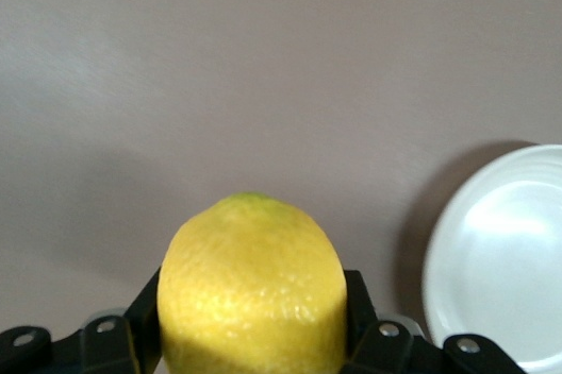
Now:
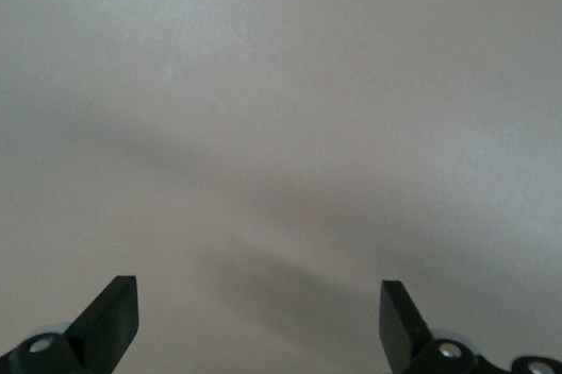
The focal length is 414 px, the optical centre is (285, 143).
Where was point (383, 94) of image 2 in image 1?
[61, 196]
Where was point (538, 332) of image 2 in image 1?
out of view
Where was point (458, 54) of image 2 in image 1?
[133, 141]
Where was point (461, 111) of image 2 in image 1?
[149, 197]
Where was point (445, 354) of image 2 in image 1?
on the gripper
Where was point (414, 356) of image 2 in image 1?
on the gripper
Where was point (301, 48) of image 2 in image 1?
out of view
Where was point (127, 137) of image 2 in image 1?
out of view
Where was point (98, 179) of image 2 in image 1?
out of view
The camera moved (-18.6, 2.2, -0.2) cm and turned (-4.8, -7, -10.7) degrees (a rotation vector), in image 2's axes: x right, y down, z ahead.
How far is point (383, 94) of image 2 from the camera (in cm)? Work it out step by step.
Same point in image 1: (61, 196)
Lens distortion: small
With the camera's turn undone = (61, 196) rotated by (4.8, 7, 10.7) degrees = (121, 124)
Shift in x = 121 - 383 = -262 px
Pixels from centre = 121 - 285 = -164 px
Depth = (focal length × move right - pixels from centre × move ahead) / shift = (414 × (-18.6) - (-164) × (-0.2)) / (-262) = (-7700.4 - 32.8) / (-262) = -7733.2 / (-262) = 29.5 cm
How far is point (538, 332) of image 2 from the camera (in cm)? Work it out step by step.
Same point in image 1: out of view, so can't triangulate
Depth by eye ≈ 30.9 cm
